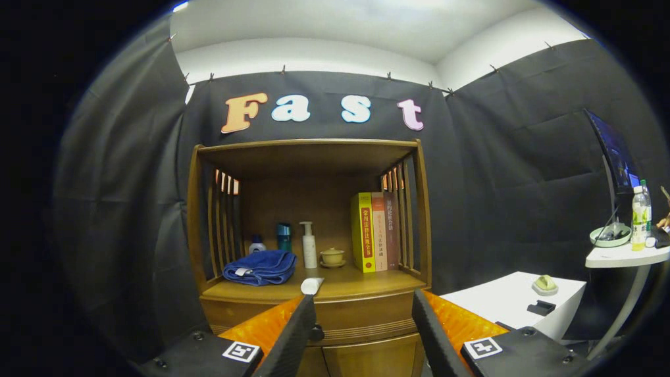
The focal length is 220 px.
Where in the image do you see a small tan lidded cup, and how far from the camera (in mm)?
[332,256], 725 mm

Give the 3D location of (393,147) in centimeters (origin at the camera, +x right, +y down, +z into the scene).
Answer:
(17.2, -14.6, 62.0)

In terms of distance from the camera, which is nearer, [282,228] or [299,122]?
[282,228]

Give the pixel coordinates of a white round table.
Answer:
(628, 255)

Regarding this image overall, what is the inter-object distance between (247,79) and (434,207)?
1.775 m

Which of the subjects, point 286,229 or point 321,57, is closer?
point 286,229

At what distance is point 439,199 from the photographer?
138.8cm

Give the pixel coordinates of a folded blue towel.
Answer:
(260, 267)

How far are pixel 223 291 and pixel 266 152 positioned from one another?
18.01 inches

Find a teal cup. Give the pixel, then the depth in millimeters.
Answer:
(283, 236), 773 millimeters

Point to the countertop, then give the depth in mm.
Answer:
(358, 284), 506 mm

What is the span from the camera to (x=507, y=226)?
1.057 metres

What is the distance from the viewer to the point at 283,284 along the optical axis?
52.3 centimetres

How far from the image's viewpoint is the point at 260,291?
1.504ft

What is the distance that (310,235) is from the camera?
781mm

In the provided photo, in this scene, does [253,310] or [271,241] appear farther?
[271,241]

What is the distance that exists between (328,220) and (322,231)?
0.055 metres

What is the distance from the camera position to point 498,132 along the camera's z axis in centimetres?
119.2

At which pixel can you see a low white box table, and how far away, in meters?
[516, 299], 0.417 meters

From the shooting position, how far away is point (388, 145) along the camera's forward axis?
0.607 m

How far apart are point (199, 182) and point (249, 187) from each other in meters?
0.306

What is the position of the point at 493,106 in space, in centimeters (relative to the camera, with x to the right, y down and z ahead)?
(117.0, -78.7, 121.5)

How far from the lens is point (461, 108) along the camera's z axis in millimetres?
1559
